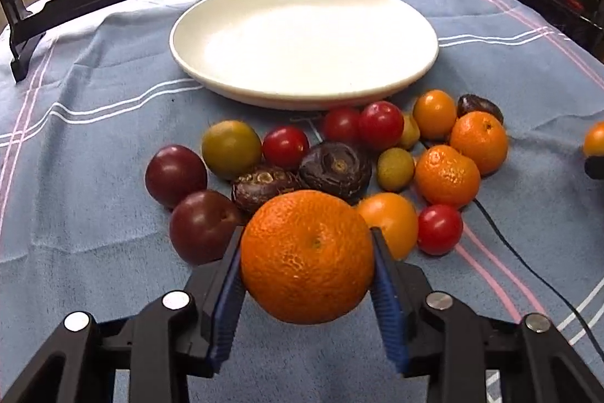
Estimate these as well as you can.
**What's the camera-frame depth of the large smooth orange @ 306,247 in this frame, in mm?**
94 mm

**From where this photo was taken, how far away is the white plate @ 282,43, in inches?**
13.0 in

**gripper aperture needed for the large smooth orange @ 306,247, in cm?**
4.0 cm

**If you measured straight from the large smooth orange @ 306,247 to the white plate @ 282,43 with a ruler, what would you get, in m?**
0.276 m

